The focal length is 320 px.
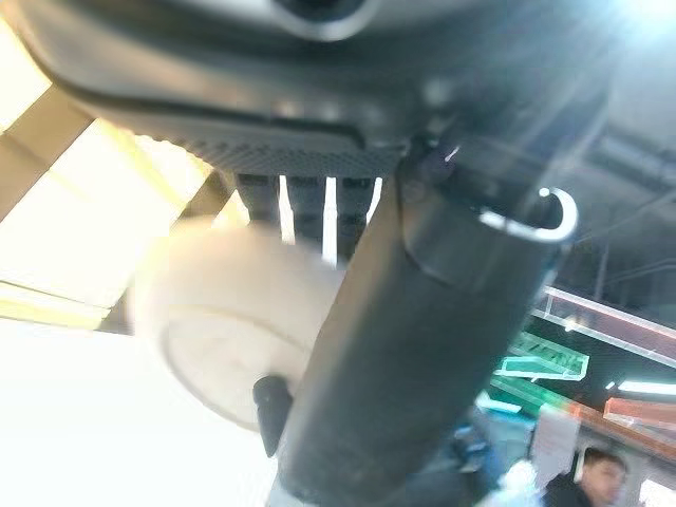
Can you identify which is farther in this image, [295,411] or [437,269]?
[295,411]

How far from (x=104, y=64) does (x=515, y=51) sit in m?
0.060

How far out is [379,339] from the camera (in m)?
0.059

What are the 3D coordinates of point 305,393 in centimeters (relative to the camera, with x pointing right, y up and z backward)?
(-1.2, -3.1, -8.1)

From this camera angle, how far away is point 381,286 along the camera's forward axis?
5.7 cm

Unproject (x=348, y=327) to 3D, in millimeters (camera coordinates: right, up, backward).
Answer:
(-1, -12, -65)

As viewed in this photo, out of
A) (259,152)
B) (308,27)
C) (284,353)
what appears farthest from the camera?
(284,353)

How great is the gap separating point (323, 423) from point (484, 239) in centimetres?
5.8

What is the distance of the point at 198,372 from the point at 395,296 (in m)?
0.142

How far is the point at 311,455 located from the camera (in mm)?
84

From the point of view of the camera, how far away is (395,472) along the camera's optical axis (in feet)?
0.250

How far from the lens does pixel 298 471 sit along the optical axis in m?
0.088

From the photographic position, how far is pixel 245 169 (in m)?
0.076

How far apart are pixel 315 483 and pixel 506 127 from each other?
9.3 cm

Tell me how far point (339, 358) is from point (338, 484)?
0.039 m

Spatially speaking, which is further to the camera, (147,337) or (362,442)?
(147,337)

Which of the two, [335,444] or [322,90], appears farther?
[335,444]

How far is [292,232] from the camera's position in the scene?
0.130m

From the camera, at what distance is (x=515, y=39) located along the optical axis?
45 mm

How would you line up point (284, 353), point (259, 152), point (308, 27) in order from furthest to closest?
point (284, 353), point (259, 152), point (308, 27)

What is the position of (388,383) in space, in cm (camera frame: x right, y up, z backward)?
(0.7, -2.2, -6.2)

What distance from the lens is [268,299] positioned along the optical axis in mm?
132

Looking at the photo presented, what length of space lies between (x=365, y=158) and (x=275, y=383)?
0.362 feet
